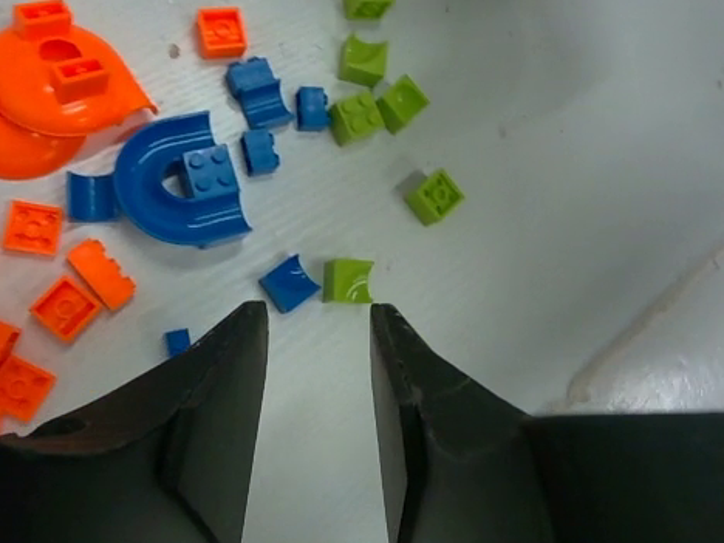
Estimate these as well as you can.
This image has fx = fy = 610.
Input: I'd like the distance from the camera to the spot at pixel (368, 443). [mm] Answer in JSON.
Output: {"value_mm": 230}
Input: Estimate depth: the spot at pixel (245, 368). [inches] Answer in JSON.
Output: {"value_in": 4.9}
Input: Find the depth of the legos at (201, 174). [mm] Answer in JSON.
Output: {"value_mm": 201}
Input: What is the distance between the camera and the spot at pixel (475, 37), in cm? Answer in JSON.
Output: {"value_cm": 27.2}
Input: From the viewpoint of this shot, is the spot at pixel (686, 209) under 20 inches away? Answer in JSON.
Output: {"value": true}
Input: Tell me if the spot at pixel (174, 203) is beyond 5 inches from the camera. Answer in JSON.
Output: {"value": true}
